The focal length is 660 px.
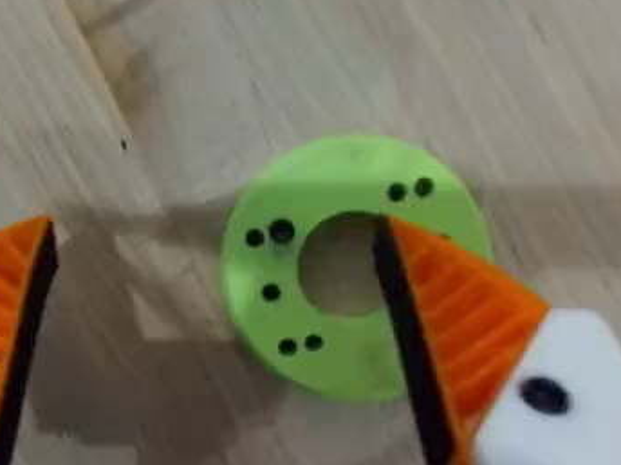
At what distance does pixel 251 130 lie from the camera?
0.24m

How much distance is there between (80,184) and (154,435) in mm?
96

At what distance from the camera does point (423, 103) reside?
0.799ft

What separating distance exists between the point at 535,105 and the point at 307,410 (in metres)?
0.13

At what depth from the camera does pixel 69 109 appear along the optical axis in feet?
0.77

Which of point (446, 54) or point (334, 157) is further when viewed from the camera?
point (446, 54)

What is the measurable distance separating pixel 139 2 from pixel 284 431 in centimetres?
16.5

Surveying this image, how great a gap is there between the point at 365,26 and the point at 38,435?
0.626 feet

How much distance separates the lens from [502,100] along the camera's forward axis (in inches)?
9.65

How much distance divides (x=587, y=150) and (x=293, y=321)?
12.0 centimetres

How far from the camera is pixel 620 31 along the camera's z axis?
249mm

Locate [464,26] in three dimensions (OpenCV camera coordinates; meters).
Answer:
(0.054, -0.074, 0.246)

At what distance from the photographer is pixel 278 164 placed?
220 millimetres

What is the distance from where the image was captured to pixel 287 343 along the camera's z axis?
224mm

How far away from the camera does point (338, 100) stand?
24.2cm

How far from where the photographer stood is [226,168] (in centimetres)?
23.8

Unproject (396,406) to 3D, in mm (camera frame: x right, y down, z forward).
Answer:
(29, 61, 238)

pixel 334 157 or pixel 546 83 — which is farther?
pixel 546 83

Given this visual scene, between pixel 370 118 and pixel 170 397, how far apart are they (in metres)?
0.12

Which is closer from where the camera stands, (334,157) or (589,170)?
(334,157)

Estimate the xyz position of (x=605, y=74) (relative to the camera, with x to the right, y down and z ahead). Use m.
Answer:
(0.101, -0.055, 0.248)
